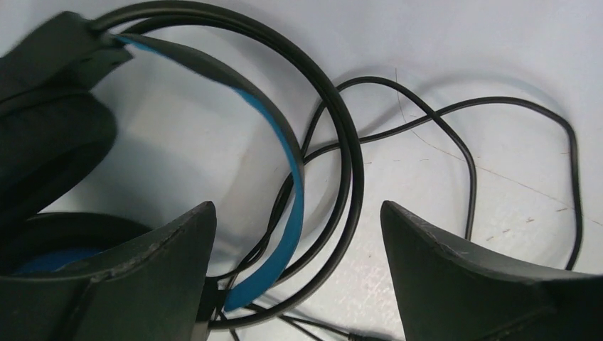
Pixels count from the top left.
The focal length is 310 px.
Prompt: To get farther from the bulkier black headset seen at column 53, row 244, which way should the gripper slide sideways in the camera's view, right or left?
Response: Right

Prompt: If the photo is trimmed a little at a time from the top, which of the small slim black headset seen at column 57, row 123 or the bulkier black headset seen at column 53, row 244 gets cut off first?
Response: The small slim black headset

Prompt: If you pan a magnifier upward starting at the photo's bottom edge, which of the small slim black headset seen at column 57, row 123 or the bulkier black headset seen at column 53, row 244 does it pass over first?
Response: The bulkier black headset

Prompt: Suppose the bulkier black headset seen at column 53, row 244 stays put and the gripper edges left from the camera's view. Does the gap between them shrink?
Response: Yes

